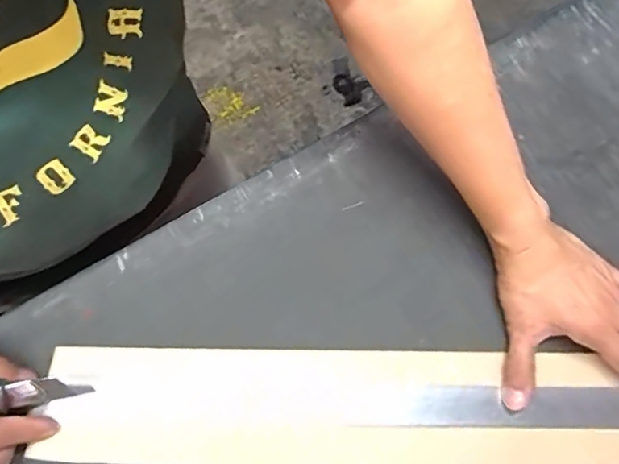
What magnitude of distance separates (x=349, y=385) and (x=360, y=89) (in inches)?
49.27

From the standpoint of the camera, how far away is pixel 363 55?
1.103ft

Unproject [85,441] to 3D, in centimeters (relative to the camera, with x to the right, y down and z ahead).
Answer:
(-16.9, 15.5, 38.1)

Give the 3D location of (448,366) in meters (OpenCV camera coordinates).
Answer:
(0.111, 0.107, 0.421)

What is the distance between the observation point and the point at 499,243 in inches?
15.99

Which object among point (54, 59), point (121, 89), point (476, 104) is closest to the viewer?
point (54, 59)

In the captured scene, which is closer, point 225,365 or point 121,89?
point 121,89

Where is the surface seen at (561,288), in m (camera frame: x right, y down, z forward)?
(0.193, 0.042, 0.403)

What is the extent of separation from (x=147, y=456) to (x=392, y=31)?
1.134 feet

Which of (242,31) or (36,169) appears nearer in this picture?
(36,169)

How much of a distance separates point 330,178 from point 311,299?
4.36 inches

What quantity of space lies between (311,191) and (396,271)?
0.331 feet

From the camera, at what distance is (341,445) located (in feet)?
1.30

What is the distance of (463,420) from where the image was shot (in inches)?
16.38

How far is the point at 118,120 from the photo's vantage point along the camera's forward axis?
314 millimetres

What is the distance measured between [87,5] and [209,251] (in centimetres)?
22.1

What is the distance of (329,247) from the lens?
43.8 centimetres

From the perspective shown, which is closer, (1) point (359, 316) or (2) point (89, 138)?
(2) point (89, 138)

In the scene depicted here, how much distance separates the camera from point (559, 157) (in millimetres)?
484

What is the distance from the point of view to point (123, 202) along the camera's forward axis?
0.37m

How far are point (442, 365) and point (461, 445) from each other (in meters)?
0.06

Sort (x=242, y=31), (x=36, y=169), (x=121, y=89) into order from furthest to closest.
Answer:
(x=242, y=31)
(x=121, y=89)
(x=36, y=169)

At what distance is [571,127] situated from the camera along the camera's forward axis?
1.620 feet
